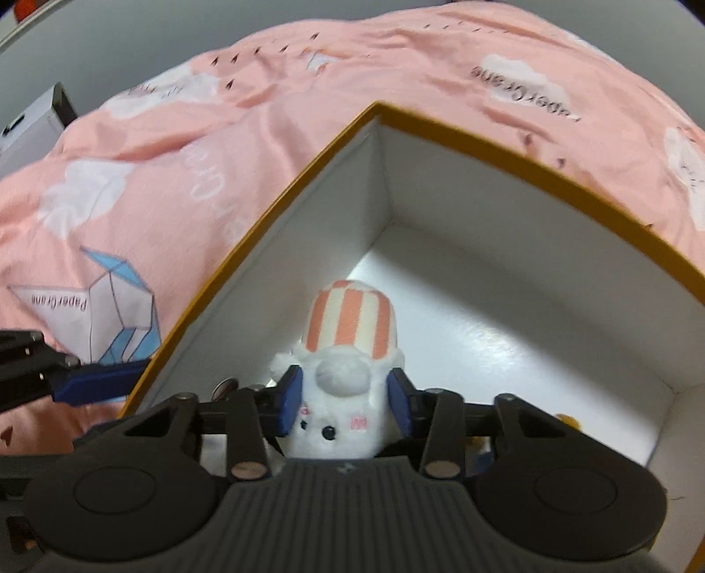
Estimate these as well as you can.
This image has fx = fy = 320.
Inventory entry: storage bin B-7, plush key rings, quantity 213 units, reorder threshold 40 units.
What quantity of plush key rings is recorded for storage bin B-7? The recorded quantity is 213 units.
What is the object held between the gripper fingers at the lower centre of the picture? A plush toy.
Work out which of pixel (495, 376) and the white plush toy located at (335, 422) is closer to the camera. The white plush toy located at (335, 422)
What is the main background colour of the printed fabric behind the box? Pink.
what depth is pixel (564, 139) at About 11.8 in
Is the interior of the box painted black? No, it is white.
